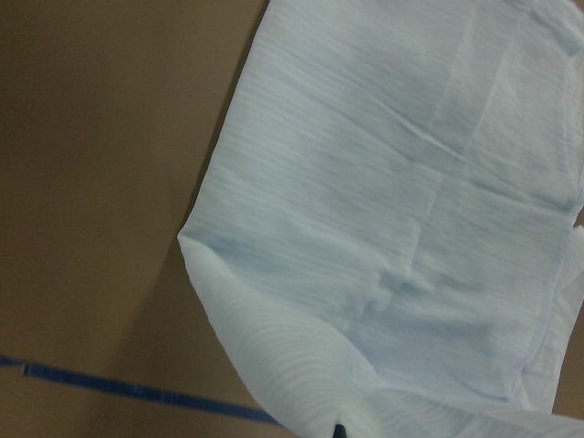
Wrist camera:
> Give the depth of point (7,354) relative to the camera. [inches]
The camera is 12.1 inches from point (7,354).
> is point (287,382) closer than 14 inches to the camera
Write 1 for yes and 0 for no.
1
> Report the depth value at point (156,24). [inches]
It's about 12.5 inches away.
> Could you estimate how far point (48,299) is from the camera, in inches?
It's roughly 12.3 inches from the lens.
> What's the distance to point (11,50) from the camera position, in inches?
The depth is 11.7 inches.
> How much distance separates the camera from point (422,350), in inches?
Approximately 14.9 inches.
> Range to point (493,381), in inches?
Maybe 15.7 inches.
